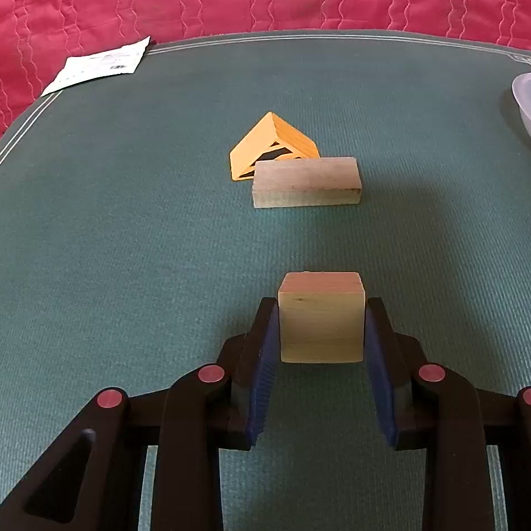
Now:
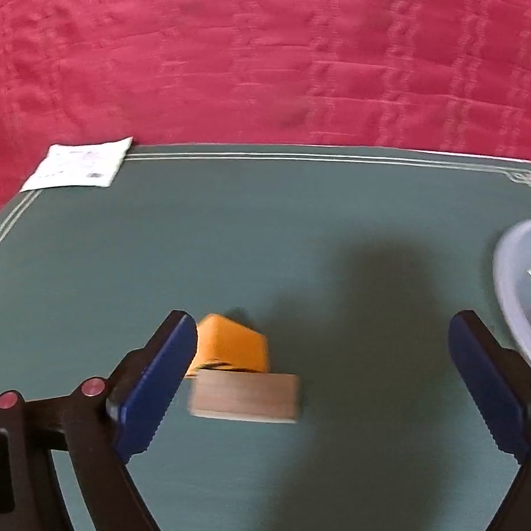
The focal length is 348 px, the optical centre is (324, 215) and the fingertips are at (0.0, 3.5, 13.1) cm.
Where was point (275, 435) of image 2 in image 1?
[338, 217]
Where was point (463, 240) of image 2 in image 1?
[480, 90]
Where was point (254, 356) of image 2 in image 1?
[309, 149]
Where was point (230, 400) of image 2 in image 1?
[289, 188]
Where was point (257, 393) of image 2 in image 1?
[317, 173]
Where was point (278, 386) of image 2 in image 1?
[337, 167]
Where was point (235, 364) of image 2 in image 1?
[293, 151]
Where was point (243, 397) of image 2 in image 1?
[304, 178]
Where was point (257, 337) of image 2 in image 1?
[308, 139]
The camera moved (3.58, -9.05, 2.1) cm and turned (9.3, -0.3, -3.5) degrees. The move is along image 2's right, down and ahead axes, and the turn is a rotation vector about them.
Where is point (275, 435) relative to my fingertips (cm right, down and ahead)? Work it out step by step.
Match in image 1: (338, 217)
Lens distortion: too large to triangulate
Depth by eye: about 16.5 cm
Right of the camera: about -2.7 cm
Down from the camera: about 12.2 cm
Offset = (right, down, depth) - fingertips = (-2.7, 12.2, 16.5) - (0.0, 3.5, 13.1) = (-2.7, 8.7, 3.4) cm
Between the fingers? no
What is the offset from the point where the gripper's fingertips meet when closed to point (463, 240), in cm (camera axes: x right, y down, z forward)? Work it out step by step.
Match in image 1: (480, 90)
Lens distortion: too large to triangulate
Depth by eye: about 31.5 cm
Right of the camera: about 13.2 cm
Down from the camera: about 2.3 cm
Offset = (right, down, depth) - fingertips = (13.2, 2.3, 31.5) - (0.0, 3.5, 13.1) = (13.2, -1.2, 18.4) cm
Between the fingers? no
